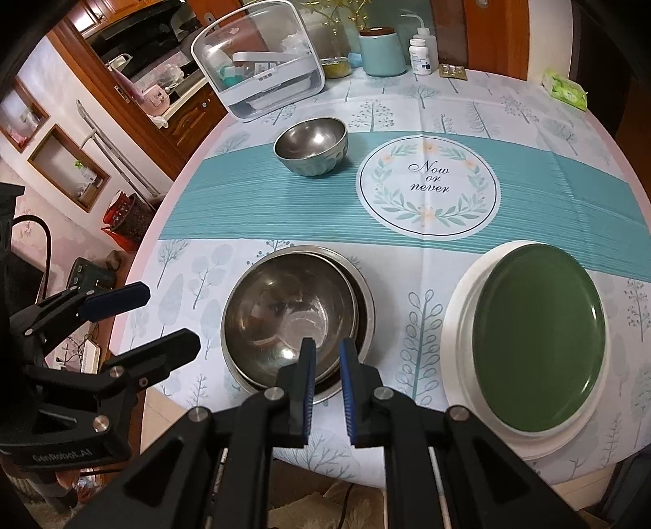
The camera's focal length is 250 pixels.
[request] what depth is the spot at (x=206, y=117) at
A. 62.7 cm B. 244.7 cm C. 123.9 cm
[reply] C. 123.9 cm
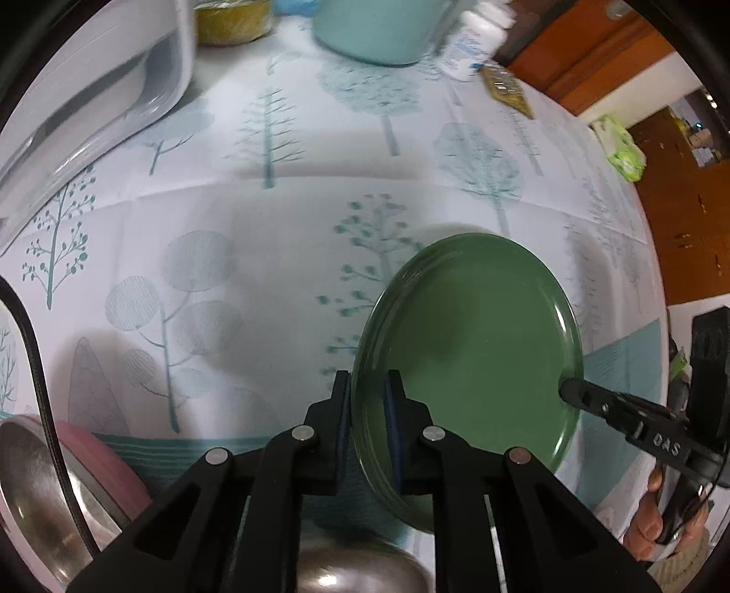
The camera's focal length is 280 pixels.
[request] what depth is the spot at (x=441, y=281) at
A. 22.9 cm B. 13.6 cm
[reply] B. 13.6 cm
